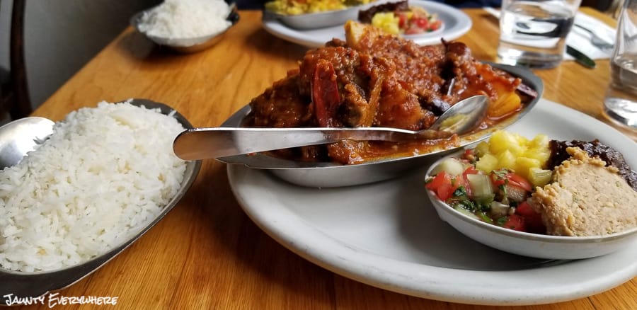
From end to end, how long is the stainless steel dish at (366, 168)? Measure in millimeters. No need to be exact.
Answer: 195
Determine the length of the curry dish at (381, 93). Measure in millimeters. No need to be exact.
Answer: 180
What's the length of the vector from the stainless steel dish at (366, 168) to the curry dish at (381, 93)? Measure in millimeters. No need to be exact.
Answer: 56
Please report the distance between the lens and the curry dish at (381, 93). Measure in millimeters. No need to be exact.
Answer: 386
